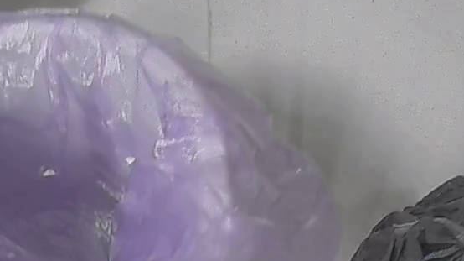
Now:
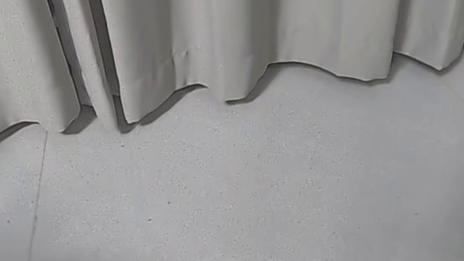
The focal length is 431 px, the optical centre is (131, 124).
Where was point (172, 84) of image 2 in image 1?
out of view
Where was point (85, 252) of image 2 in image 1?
[279, 50]
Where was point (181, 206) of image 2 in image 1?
[387, 7]
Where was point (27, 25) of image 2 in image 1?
out of view
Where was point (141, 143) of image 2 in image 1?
out of view
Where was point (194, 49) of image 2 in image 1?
out of view
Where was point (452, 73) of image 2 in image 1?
out of view
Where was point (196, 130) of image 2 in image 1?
out of view
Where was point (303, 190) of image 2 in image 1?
out of view
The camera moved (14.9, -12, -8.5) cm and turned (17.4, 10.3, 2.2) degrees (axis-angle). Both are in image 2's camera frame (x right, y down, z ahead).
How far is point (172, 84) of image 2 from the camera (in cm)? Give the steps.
Match in image 1: out of view, so can't triangulate
Depth by eye ≈ 80.0 cm
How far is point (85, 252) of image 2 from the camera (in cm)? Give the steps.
Match in image 1: (279, 50)
Lens distortion: too large to triangulate
Depth by eye ≈ 60.5 cm
